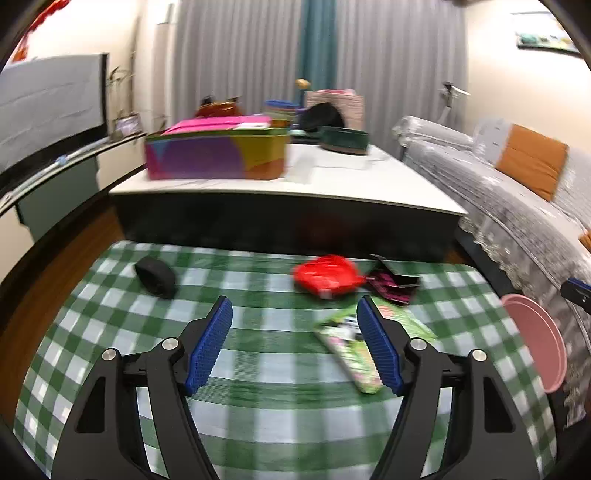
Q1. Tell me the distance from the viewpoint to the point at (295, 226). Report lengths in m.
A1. about 0.306 meters

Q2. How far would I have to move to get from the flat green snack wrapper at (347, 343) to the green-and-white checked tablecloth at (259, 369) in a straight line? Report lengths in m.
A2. about 0.087 meters

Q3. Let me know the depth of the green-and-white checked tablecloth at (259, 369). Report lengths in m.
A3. about 0.186 meters

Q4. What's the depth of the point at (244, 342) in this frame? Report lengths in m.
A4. about 0.210 meters

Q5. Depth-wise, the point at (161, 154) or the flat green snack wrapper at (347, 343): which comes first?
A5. the flat green snack wrapper at (347, 343)

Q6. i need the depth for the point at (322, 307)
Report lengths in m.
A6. about 0.256 meters

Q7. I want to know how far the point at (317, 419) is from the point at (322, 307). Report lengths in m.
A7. about 0.132 meters

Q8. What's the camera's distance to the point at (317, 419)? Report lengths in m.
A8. about 0.147 meters

